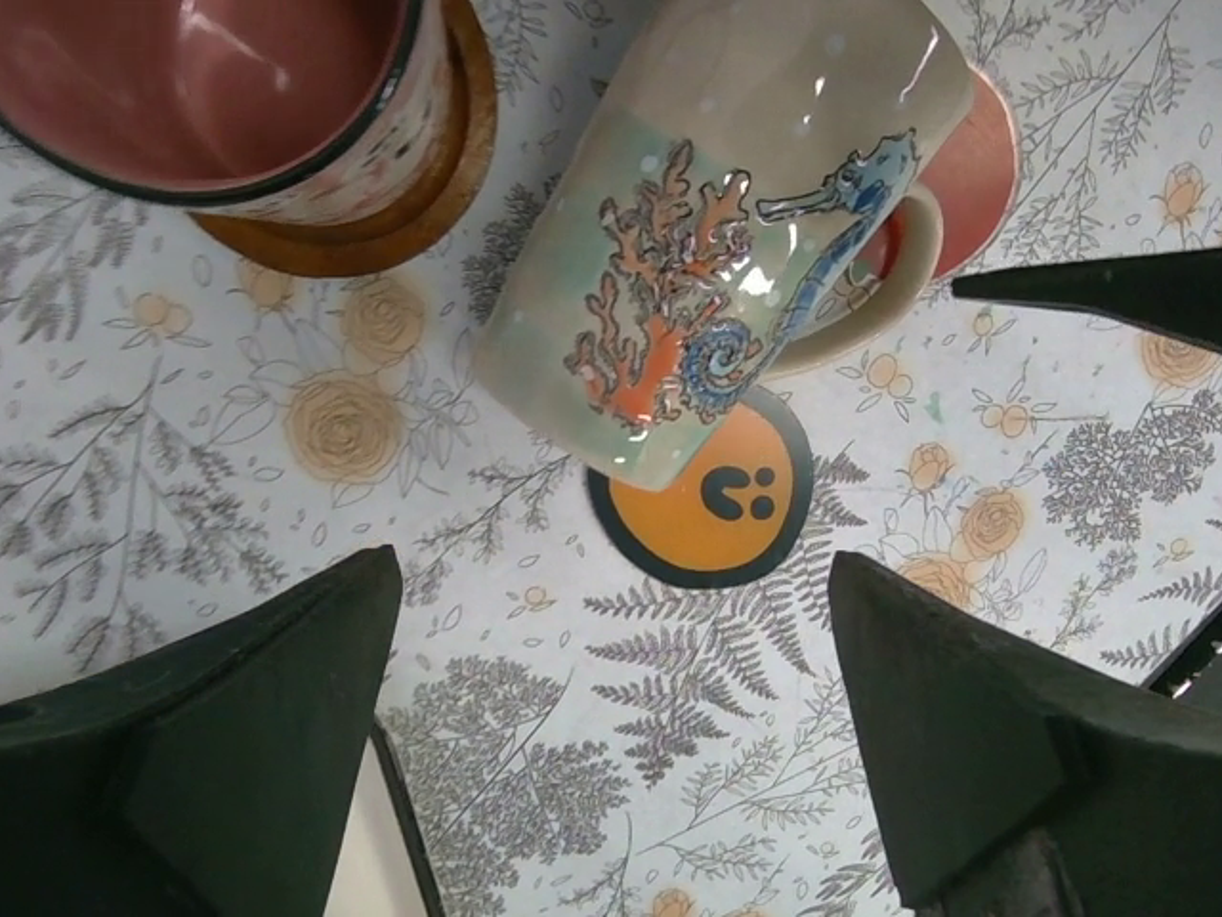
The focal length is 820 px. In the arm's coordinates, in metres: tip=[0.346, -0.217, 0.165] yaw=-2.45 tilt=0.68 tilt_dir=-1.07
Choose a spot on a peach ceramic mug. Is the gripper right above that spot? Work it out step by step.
Peach ceramic mug: pixel (783, 104)
Spot straight below the gripper: (552, 433)
Offset right in the image ≈ 0.050 m
Offset up in the image ≈ 0.095 m
Image right, in the arm's axes = (cos(yaw), sin(yaw)) = (cos(-2.45), sin(-2.45)) = (-0.770, -0.638)
Image up, in the arm's axes = (-sin(yaw), cos(yaw)) = (0.638, -0.770)
Move = offset right * image right + offset up * image up = 0.050 * (-0.770, -0.638) + 0.095 * (0.638, -0.770) = (0.022, -0.105) m
Goal = tip + move = (0.346, -0.217) + (0.022, -0.105) = (0.368, -0.322) m
Distance to move = sqrt(0.022^2 + (-0.105)^2) = 0.107 m
Lined up (within 0.02 m)? 0.107 >= 0.02, so no
